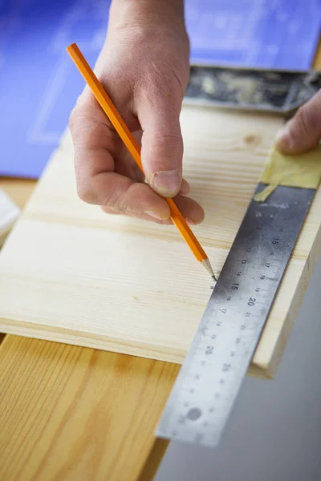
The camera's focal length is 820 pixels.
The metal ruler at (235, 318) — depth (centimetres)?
50.0
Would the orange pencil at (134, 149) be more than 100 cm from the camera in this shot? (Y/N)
N
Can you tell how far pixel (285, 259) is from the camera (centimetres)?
52.1
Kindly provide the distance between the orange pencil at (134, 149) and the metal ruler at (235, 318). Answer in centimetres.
13.2
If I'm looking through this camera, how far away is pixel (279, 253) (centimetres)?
52.5
